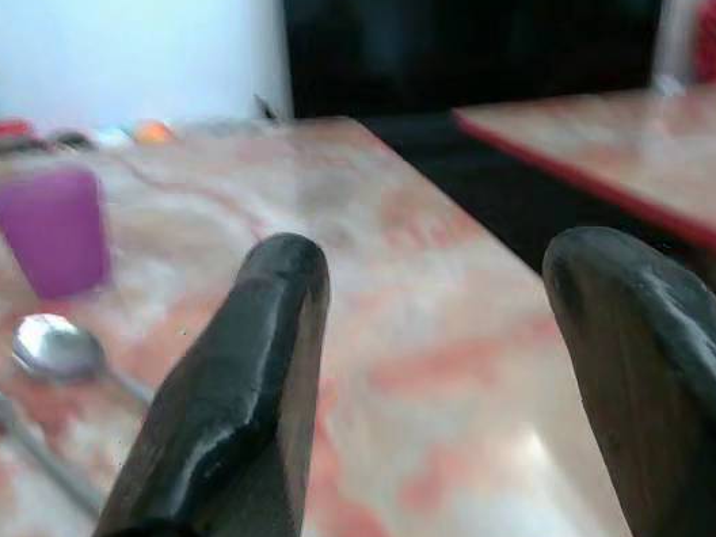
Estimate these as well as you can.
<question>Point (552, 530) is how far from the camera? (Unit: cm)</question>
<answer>19.3cm</answer>
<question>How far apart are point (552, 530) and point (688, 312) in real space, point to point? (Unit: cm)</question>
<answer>15.8cm</answer>
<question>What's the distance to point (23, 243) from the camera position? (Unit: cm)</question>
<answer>34.8cm</answer>
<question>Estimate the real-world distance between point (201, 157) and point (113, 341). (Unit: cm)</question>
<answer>48.6cm</answer>
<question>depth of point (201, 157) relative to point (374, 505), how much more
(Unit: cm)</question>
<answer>55.4cm</answer>
